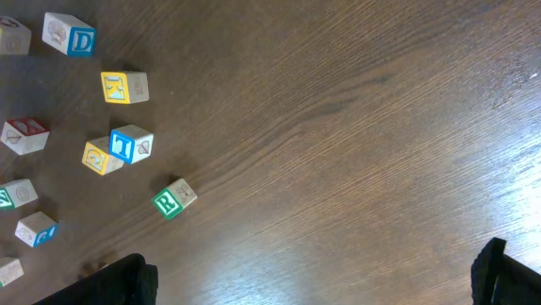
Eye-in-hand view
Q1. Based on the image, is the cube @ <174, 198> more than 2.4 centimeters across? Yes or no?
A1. Yes

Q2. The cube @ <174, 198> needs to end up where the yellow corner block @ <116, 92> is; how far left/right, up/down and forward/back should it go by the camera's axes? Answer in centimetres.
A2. Left: 5.0 centimeters / up: 11.2 centimeters / back: 2.6 centimeters

